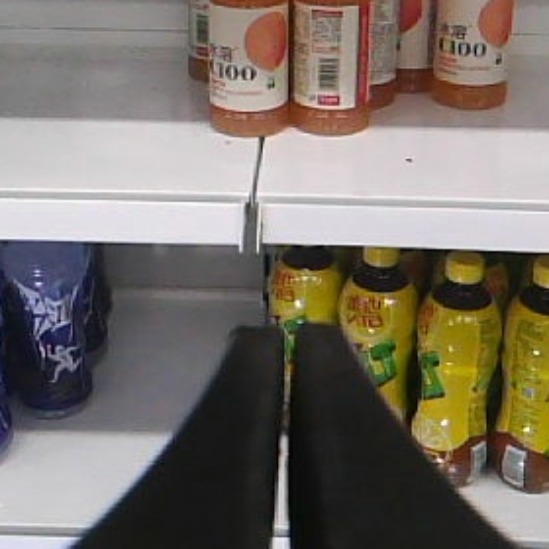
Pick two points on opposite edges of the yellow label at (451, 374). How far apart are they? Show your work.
Physical size ≈ 5.5 cm
Opposite edges: (423, 373), (491, 377)
Size in pixels = √((491 − 423)² + (377 − 373)²) = 68 px
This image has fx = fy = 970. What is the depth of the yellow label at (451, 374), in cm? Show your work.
Distance from the camera = focal length × physical size ÷ size in pixels = 970 × 5.5 ÷ 68 = 78.5 cm
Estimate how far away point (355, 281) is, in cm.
80.0
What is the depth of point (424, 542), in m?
0.072
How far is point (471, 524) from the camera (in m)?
0.076
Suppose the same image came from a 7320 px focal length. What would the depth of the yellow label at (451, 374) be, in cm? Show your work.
Distance from the camera = focal length × physical size ÷ size in pixels = 7320 × 5.5 ÷ 68 = 592.1 cm
